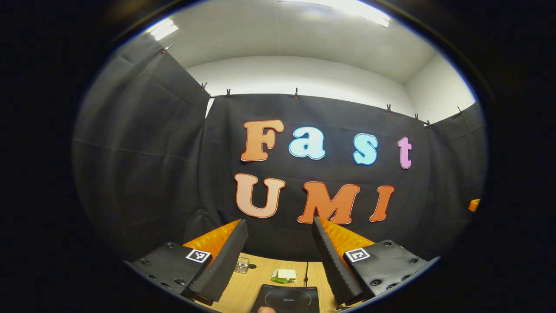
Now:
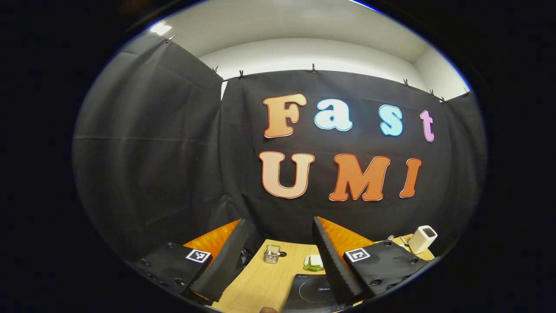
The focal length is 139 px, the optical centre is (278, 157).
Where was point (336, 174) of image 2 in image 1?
[305, 199]
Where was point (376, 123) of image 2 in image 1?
[349, 152]
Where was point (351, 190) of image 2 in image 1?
[319, 214]
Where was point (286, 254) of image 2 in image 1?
[255, 266]
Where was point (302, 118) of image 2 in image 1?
[278, 145]
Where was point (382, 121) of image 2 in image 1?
[356, 150]
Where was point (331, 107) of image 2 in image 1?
[306, 135]
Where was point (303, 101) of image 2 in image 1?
[280, 128]
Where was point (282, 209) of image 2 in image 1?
[253, 227]
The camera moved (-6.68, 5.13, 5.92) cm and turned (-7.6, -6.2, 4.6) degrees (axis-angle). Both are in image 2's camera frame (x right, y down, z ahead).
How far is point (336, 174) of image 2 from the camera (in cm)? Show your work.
Same point in image 1: (305, 199)
Lens distortion: too large to triangulate
Depth ≈ 73.8 cm
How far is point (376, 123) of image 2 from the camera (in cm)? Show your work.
Same point in image 1: (349, 152)
Lens distortion: too large to triangulate
Depth ≈ 65.7 cm
